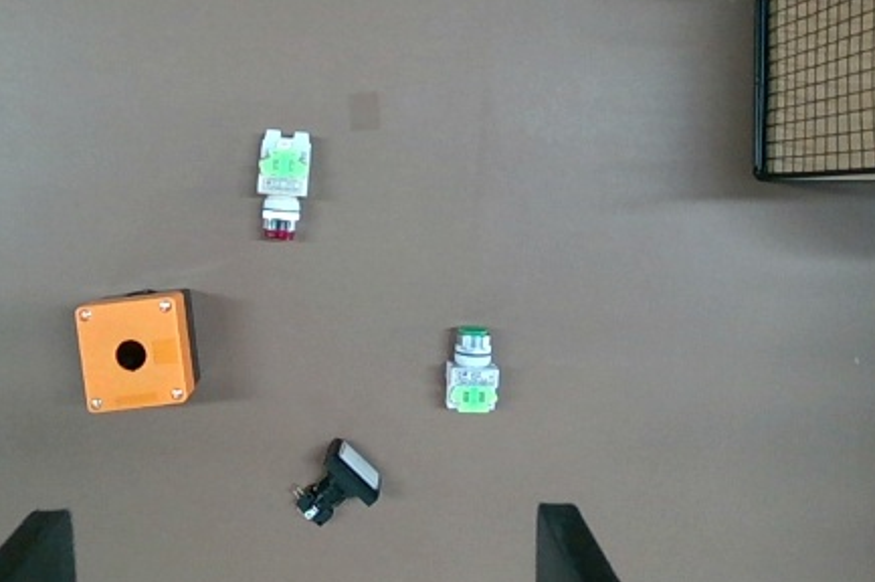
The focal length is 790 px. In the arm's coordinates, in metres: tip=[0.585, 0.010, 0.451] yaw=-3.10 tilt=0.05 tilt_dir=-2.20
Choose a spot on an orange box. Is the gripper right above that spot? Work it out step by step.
Orange box: pixel (136, 336)
Where the gripper would land: (330, 279)
Gap right in the picture ≈ -0.138 m
Gap up in the picture ≈ -0.031 m
Picture right, in the arm's axes = (cos(yaw), sin(yaw)) = (cos(-3.10), sin(-3.10)) = (-0.999, -0.042)
Picture up, in the arm's axes = (-sin(yaw), cos(yaw)) = (0.042, -0.999)
Move = gap right * picture right + gap up * picture up = -0.138 * (-0.999, -0.042) + (-0.031) * (0.042, -0.999) = (0.137, 0.037) m
Target = tip + move = (0.585, 0.010) + (0.137, 0.037) = (0.722, 0.047) m
Length of the move = sqrt(0.137^2 + 0.037^2) = 0.142 m
Lined up (within 0.02 m)? 0.142 >= 0.02, so no
